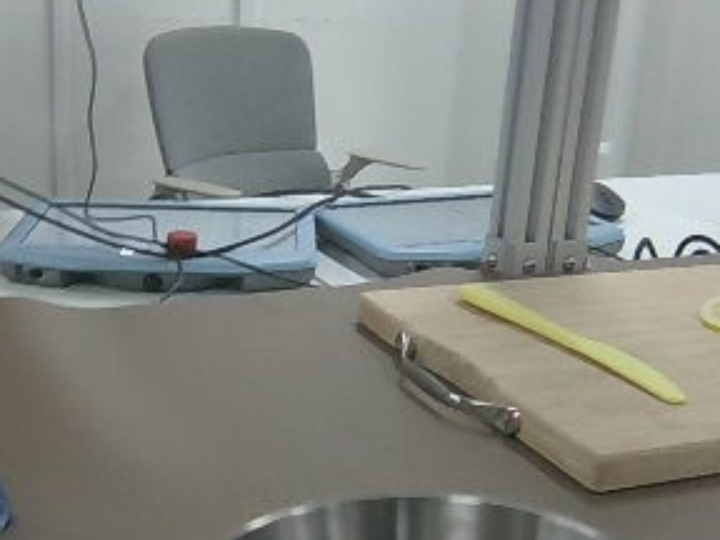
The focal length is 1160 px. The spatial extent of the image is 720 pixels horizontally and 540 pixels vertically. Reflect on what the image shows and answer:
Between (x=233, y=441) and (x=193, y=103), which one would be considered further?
(x=193, y=103)

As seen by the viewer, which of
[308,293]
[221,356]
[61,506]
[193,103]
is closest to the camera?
[61,506]

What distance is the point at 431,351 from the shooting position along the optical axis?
60.3 cm

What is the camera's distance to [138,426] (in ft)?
1.723

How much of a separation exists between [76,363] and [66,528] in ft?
0.584

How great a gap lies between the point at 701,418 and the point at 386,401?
0.487 ft

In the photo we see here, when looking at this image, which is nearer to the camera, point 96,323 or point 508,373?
point 508,373

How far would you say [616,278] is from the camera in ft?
2.420

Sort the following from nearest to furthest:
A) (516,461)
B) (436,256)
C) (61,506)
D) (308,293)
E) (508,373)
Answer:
(61,506), (516,461), (508,373), (308,293), (436,256)

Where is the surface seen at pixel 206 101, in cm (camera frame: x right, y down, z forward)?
(-29.5, -32.2, 225.2)

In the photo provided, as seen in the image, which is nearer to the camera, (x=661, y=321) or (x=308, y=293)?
(x=661, y=321)

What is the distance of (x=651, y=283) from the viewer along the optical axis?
736 millimetres

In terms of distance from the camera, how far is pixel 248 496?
46.3 cm

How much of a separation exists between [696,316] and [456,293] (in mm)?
137

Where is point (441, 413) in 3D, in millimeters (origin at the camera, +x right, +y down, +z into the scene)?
(39, 69, 557)

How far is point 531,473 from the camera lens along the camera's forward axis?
0.499 metres

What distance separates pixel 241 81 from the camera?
90.98 inches

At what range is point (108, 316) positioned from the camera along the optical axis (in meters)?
0.668

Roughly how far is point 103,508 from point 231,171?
185.9 cm

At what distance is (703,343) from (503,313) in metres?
0.107

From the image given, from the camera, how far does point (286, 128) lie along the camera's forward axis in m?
2.414

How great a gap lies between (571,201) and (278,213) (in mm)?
514

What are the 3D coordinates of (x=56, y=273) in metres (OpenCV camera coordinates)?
(-0.274, 0.003, 1.045)
